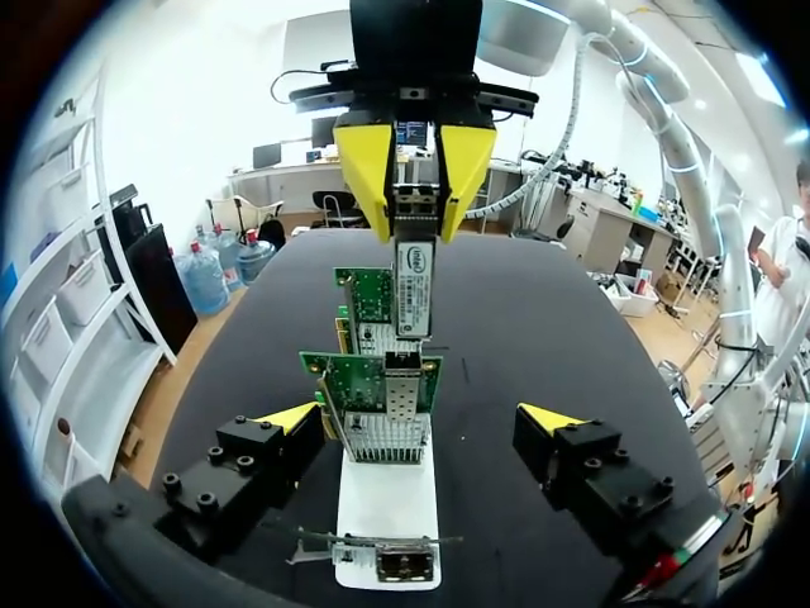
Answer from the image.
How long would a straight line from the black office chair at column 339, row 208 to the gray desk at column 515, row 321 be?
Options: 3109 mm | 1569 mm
1569 mm
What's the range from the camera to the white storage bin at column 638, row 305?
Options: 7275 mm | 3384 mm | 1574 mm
1574 mm
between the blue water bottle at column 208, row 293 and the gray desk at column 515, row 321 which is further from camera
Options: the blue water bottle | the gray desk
the blue water bottle
